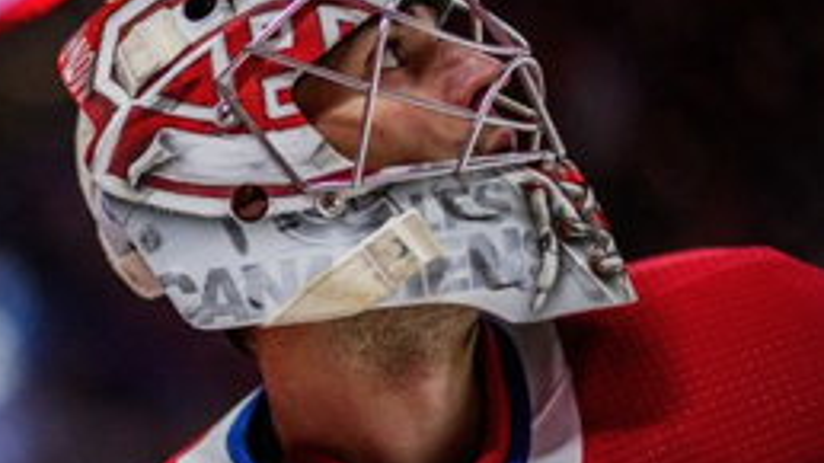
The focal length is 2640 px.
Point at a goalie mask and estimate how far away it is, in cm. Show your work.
Position in the image: (327, 132)
Edges: (78, 36), (621, 260)
Size in the image = √((621 − 78)² + (260 − 36)²) = 587 px
Real size ≈ 31.9 cm
Distance from the camera = focal length × real size ÷ size in the image = 2640 × 31.9 ÷ 587 = 143.5 cm
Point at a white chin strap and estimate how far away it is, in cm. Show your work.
Position in the image: (365, 273)
Edges: (266, 324), (432, 234)
Size in the image = √((432 − 266)² + (324 − 234)²) = 189 px
Real size ≈ 10.0 cm
Distance from the camera = focal length × real size ÷ size in the image = 2640 × 10.0 ÷ 189 = 139.7 cm
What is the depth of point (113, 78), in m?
1.479
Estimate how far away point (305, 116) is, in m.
1.433
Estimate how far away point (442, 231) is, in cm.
141.3
